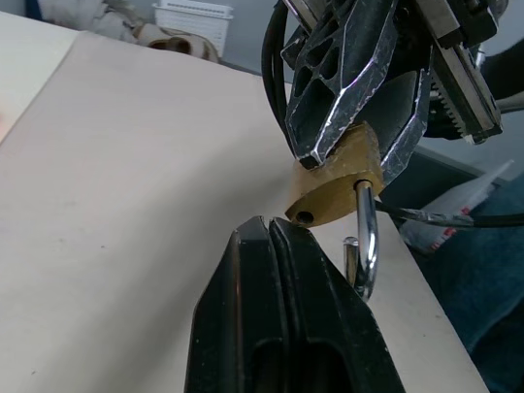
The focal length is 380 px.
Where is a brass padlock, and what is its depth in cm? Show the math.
Pixel: (322, 195)
Endpoints: (287, 209), (378, 152)
Size in pixels = √((378 - 287)² + (209 - 152)²) = 107 px
Real size ≈ 2.6 cm
Distance = focal length × real size / size in pixels = 380 × 2.6 / 107 = 9.2 cm
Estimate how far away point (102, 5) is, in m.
0.94
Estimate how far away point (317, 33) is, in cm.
11.8
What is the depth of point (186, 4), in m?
1.08
